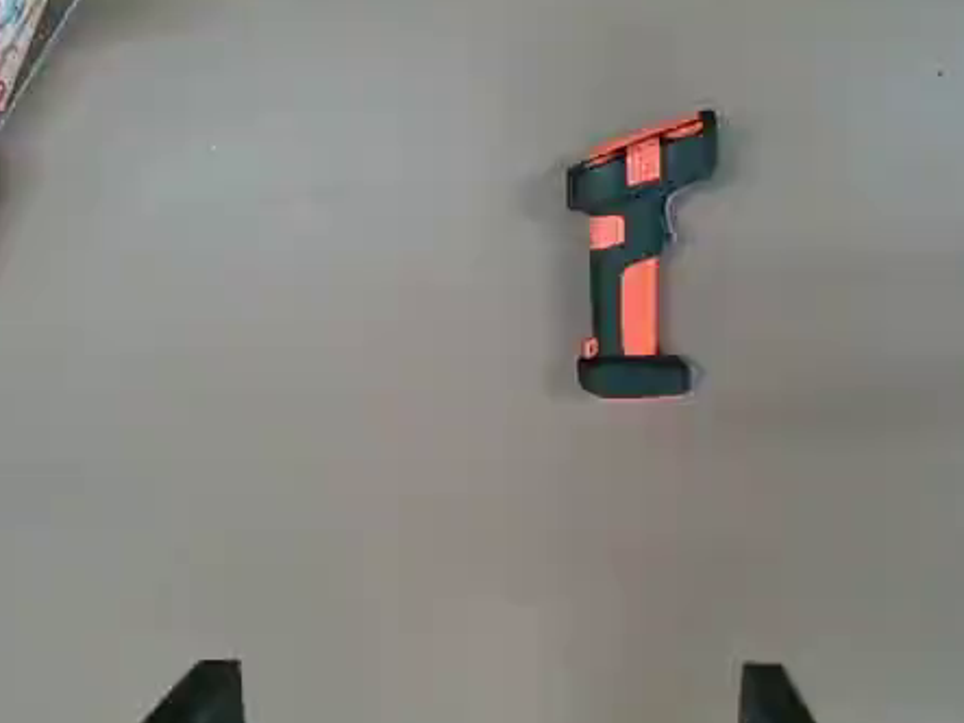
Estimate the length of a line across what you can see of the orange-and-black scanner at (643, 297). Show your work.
Actual size ≈ 17.9 cm
Edges: (643, 131), (643, 397)
Apparent size = 397 − 131 = 266 px
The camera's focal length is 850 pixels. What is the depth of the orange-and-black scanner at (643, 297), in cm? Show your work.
Depth = focal length × actual size / apparent size = 850 × 17.9 / 266 = 57.2 cm
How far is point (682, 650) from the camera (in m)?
0.670
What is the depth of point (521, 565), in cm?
65.8
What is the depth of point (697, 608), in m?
0.662
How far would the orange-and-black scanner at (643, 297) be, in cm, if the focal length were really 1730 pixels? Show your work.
Depth = focal length × actual size / apparent size = 1730 × 17.9 / 266 = 116.4 cm
